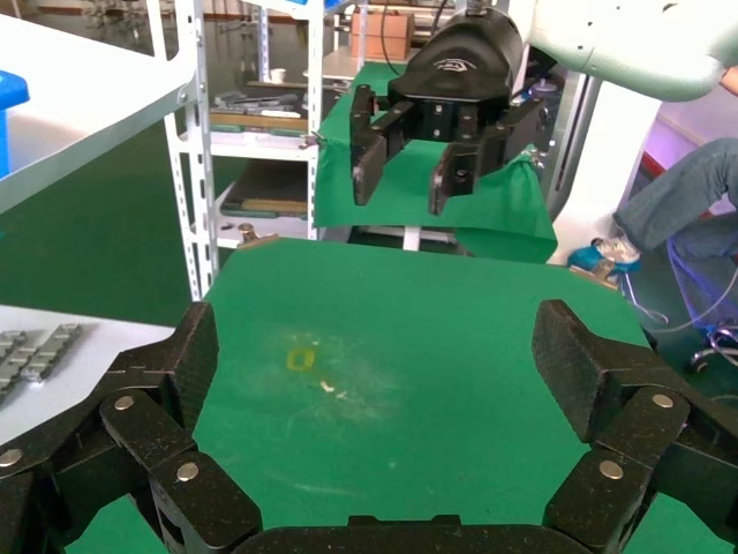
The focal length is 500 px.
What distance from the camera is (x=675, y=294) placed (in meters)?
2.48

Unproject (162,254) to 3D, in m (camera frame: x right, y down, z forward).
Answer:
(-0.992, -0.107, 2.345)

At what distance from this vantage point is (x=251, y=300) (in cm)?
67.3

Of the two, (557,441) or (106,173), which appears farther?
(106,173)

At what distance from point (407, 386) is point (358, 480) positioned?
0.14 metres

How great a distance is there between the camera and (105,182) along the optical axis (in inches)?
116.11

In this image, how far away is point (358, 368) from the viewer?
0.58 metres

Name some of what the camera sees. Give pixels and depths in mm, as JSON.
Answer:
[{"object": "table", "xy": [420, 157], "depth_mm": 1380}]

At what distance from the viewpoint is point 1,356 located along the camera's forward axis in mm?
681

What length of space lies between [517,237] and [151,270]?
1.62m

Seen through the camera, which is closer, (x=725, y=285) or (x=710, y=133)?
(x=725, y=285)

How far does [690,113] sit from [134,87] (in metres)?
4.56

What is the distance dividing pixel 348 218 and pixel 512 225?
453 millimetres

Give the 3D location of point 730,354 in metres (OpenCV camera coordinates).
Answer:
(1.485, 0.322, 2.137)

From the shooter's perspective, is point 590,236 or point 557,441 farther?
point 590,236

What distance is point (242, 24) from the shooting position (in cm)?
483.4

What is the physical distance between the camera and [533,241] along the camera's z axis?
140.7cm

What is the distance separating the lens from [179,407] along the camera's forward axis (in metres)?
0.12
